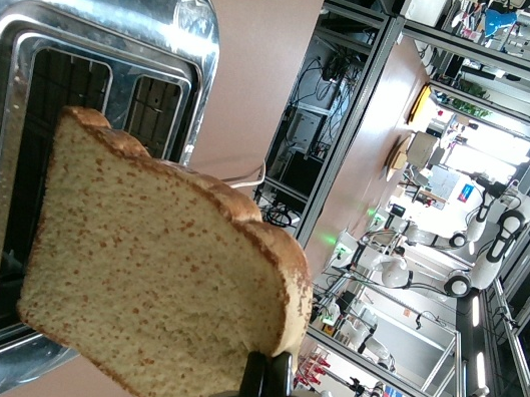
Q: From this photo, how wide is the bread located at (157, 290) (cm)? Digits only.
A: 13.4
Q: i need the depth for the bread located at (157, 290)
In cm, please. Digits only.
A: 16.4
